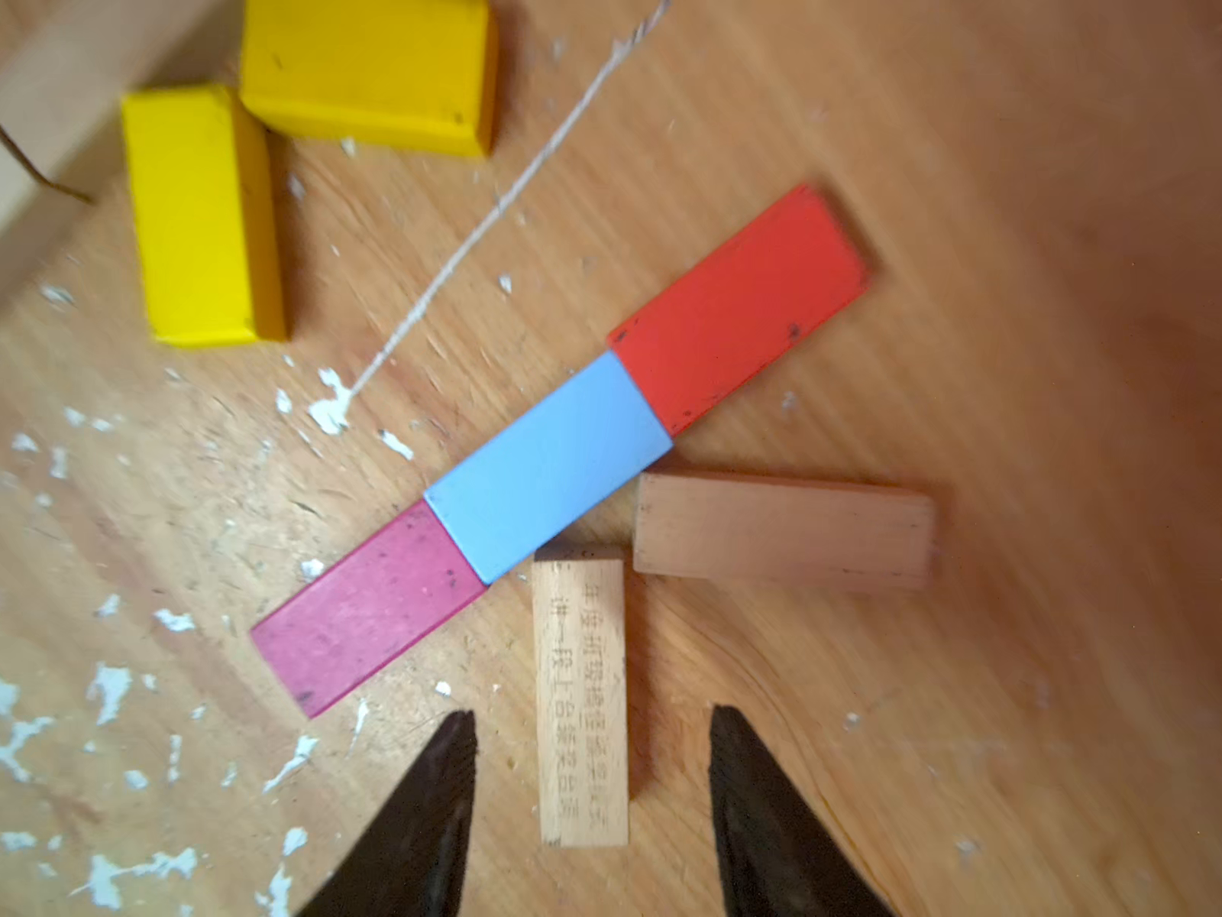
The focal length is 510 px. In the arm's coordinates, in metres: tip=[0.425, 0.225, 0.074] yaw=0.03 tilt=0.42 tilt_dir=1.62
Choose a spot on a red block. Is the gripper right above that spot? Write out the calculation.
Red block: at (785, 275)
Going straight down, the gripper lands at: (598, 642)
Error right in the image ≈ 0.046 m
Error up in the image ≈ 0.089 m
Image right, in the arm's axes = (cos(yaw), sin(yaw)) = (cos(0.03), sin(0.03)) = (1.000, 0.030)
Image up, in the arm's axes = (-sin(yaw), cos(yaw)) = (-0.030, 1.000)
Move = error right × image right + error up × image up = 0.046 × (1.000, 0.030) + 0.089 × (-0.030, 1.000) = (0.043, 0.090) m
New position = tip + move = (0.425, 0.225) + (0.043, 0.090) = (0.468, 0.315) m
Length of the move = √(0.043² + 0.090²) = 0.100 m
Lined up (within 0.02 m)? 0.100 ≥ 0.02, so no
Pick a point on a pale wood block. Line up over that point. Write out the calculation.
Pale wood block: at (576, 575)
Going straight down, the gripper lands at: (598, 642)
Error right in the image ≈ -0.007 m
Error up in the image ≈ 0.016 m
Image right, in the arm's axes = (cos(yaw), sin(yaw)) = (cos(0.03), sin(0.03)) = (1.000, 0.030)
Image up, in the arm's axes = (-sin(yaw), cos(yaw)) = (-0.030, 1.000)
Move = error right × image right + error up × image up = -0.007 × (1.000, 0.030) + 0.016 × (-0.030, 1.000) = (-0.007, 0.016) m
New position = tip + move = (0.425, 0.225) + (-0.007, 0.016) = (0.418, 0.241) m
Length of the move = √((-0.007)² + 0.016²) = 0.017 m
Lined up already (within 0.02 m)? 0.017 < 0.02, so yes
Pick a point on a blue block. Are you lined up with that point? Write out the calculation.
Blue block: at (586, 441)
Going straight down, the gripper lands at: (598, 642)
Error right in the image ≈ -0.003 m
Error up in the image ≈ 0.050 m
Image right, in the arm's axes = (cos(yaw), sin(yaw)) = (cos(0.03), sin(0.03)) = (1.000, 0.030)
Image up, in the arm's axes = (-sin(yaw), cos(yaw)) = (-0.030, 1.000)
Move = error right × image right + error up × image up = -0.003 × (1.000, 0.030) + 0.050 × (-0.030, 1.000) = (-0.005, 0.050) m
New position = tip + move = (0.425, 0.225) + (-0.005, 0.050) = (0.420, 0.275) m
Length of the move = √((-0.005)² + 0.050²) = 0.050 m
Lined up (within 0.02 m)? 0.050 ≥ 0.02, so no
